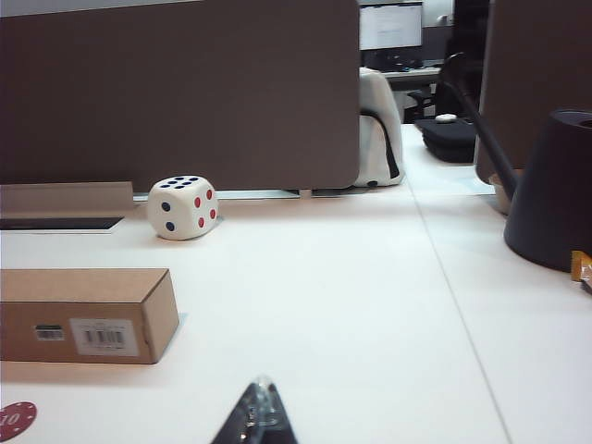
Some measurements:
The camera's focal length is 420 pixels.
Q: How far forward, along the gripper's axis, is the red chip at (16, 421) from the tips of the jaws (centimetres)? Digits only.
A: 13
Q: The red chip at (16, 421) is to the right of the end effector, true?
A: No
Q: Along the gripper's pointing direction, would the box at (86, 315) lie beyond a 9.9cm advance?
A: Yes
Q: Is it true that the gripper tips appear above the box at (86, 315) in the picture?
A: No
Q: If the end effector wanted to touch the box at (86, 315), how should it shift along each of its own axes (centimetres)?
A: left: 19, down: 19, forward: 21
